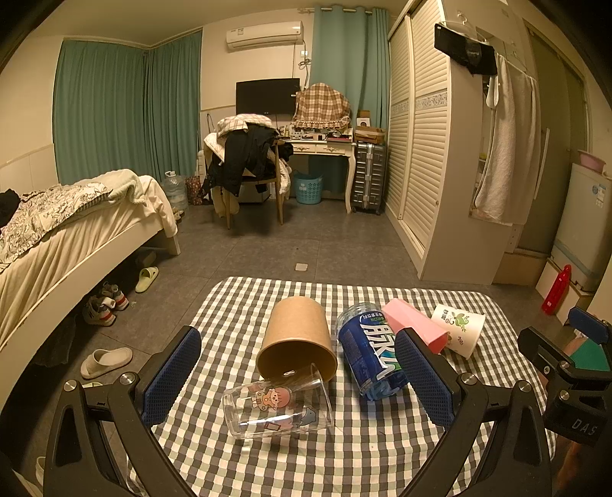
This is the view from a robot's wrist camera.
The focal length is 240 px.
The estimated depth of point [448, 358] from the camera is 0.27 meters.
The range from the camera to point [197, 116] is 2.43 meters.
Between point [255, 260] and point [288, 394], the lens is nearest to point [288, 394].
